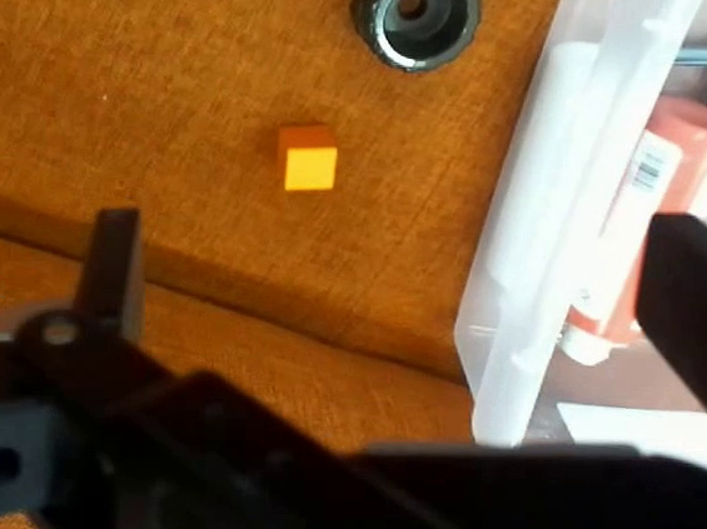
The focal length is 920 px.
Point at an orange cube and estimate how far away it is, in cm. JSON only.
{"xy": [309, 166], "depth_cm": 48.0}
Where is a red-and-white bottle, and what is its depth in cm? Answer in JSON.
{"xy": [688, 141], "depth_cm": 47.0}
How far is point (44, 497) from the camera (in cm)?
11.6
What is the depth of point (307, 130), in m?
0.491
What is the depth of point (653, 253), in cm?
15.7
